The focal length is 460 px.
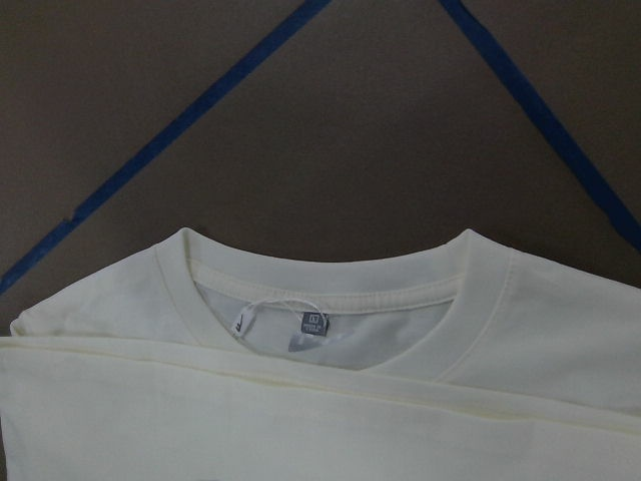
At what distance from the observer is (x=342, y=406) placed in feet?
0.85

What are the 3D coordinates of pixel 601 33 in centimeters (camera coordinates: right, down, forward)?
(13.4, -9.9, 22.1)

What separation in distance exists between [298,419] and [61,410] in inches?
6.62

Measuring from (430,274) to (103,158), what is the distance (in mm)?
214

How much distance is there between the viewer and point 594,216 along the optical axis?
0.23 meters

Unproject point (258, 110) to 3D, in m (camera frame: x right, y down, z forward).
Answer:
(-0.036, -0.074, 0.268)

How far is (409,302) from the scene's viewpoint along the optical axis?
25.0cm

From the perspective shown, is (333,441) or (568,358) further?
(333,441)

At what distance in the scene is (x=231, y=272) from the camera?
0.889ft

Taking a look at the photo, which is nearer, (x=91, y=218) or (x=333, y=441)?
(x=333, y=441)

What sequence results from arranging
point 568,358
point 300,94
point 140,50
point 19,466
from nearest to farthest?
point 568,358 < point 300,94 < point 140,50 < point 19,466

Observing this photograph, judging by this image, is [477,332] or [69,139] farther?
[69,139]

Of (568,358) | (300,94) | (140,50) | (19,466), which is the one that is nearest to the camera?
(568,358)

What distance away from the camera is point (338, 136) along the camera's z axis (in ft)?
0.84

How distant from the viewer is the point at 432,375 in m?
0.25

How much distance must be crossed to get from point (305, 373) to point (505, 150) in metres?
0.16

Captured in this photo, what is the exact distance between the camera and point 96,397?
30.2cm

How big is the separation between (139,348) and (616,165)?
285 millimetres

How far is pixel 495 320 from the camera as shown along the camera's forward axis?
237 mm

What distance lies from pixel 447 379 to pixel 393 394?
1.20 inches

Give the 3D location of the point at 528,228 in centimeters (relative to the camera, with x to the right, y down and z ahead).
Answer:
(10.4, -0.5, 23.4)

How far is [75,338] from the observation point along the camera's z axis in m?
0.30

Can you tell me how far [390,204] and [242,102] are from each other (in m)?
0.10
